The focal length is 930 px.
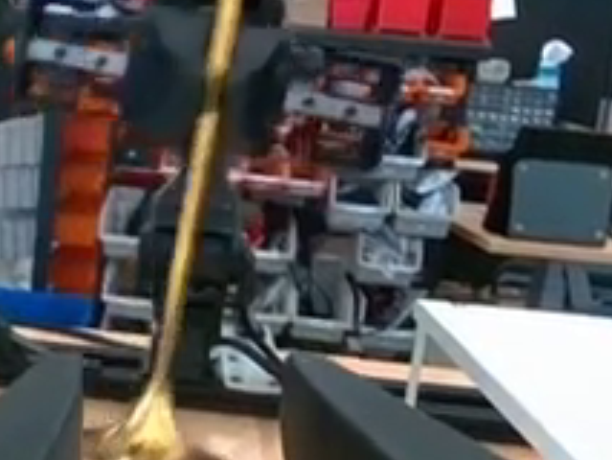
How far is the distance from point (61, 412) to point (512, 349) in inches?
17.65

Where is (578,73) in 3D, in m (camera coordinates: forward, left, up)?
(5.066, -1.302, 0.779)

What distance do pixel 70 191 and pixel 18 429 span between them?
9.138ft

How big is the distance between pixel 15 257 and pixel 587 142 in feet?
5.454

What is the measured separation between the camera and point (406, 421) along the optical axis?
89mm

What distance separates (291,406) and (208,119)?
0.988 ft

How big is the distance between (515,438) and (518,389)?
35.5 cm

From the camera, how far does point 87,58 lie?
0.433 m

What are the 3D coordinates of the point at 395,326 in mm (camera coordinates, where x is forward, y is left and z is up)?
(2484, -208, -245)

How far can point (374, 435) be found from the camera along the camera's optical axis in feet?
0.280

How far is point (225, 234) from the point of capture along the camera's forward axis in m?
0.715

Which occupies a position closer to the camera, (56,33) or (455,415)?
(56,33)

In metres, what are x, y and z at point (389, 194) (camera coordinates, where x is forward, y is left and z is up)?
(2.406, -0.187, 0.088)

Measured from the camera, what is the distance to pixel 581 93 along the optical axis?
5075 millimetres

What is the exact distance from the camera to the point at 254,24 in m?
0.467

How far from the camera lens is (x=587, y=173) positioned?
2.392m

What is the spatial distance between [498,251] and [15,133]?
56.91 inches

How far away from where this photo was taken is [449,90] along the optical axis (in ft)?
7.971

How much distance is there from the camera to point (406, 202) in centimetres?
241.7
